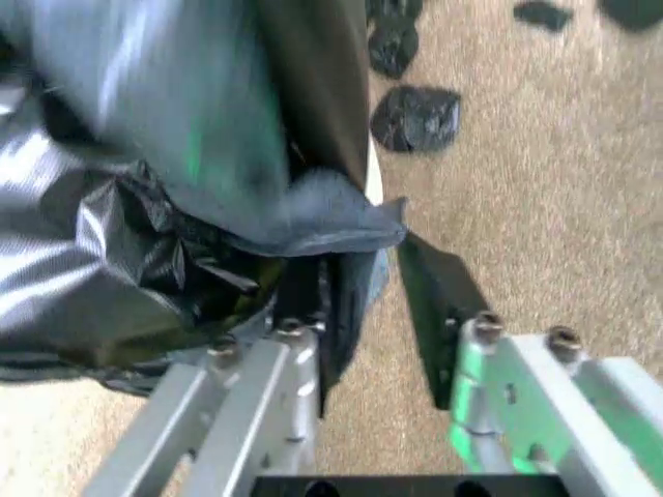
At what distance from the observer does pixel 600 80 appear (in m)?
0.332

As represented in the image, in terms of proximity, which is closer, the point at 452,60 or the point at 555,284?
the point at 555,284

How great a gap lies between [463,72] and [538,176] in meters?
0.118

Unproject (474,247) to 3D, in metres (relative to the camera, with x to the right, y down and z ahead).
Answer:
(0.149, -0.002, 0.344)

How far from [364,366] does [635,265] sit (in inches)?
10.13

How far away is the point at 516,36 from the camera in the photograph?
36.6 cm

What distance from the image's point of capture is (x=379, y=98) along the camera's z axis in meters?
0.398

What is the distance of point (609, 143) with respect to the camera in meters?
0.321

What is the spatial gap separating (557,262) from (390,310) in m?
0.163

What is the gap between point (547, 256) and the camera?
32.3 cm

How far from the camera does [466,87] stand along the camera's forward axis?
37.4 centimetres

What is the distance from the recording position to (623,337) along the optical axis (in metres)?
0.294

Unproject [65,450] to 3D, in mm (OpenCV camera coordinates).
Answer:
(-368, 210, 467)

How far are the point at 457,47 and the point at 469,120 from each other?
71 millimetres

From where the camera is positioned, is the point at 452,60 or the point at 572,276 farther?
the point at 452,60

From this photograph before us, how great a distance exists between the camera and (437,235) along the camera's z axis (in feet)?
1.175

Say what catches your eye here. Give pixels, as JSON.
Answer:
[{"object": "bag", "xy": [145, 186]}]

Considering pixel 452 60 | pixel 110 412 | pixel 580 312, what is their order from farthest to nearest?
pixel 110 412 > pixel 452 60 > pixel 580 312
